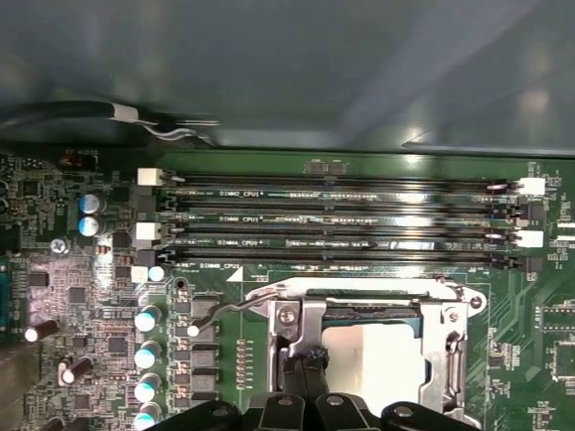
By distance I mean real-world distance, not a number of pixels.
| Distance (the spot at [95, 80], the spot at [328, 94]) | 5.9 centimeters. |
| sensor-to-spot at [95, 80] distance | 9.7 centimeters. |
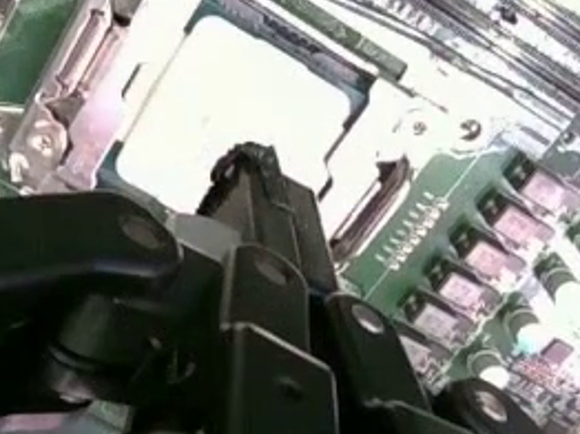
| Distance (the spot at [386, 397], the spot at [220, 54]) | 10.1 centimeters. |
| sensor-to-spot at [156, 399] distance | 11.2 centimeters. |
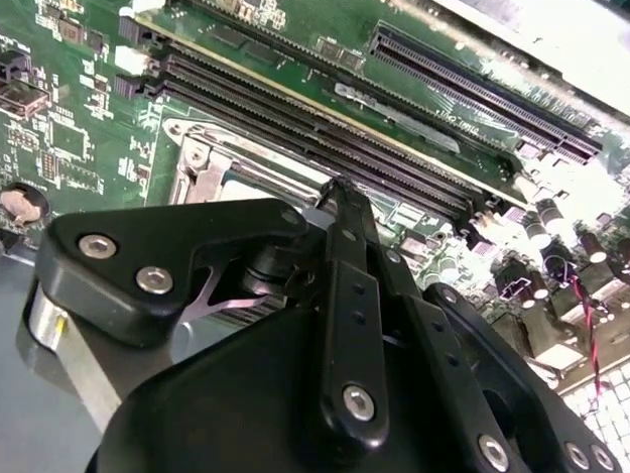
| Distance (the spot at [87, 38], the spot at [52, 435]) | 17.2 centimeters. |
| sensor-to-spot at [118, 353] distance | 7.1 centimeters. |
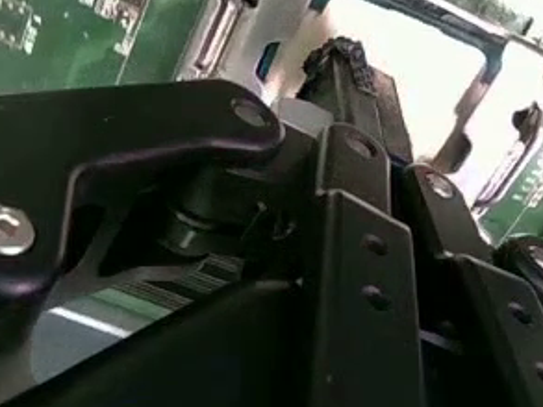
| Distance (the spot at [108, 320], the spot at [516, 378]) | 15.3 centimeters. |
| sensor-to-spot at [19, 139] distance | 8.7 centimeters. |
